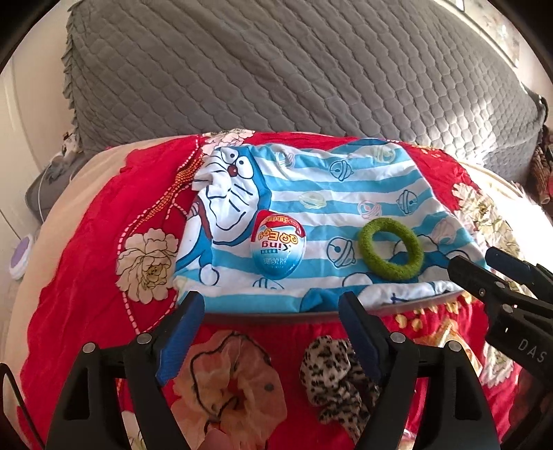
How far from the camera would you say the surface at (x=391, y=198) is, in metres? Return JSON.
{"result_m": 0.280}
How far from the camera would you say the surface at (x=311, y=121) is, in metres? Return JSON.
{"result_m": 0.461}
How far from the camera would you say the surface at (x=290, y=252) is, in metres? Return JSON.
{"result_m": 0.186}
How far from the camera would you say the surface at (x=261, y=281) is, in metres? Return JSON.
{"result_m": 0.199}
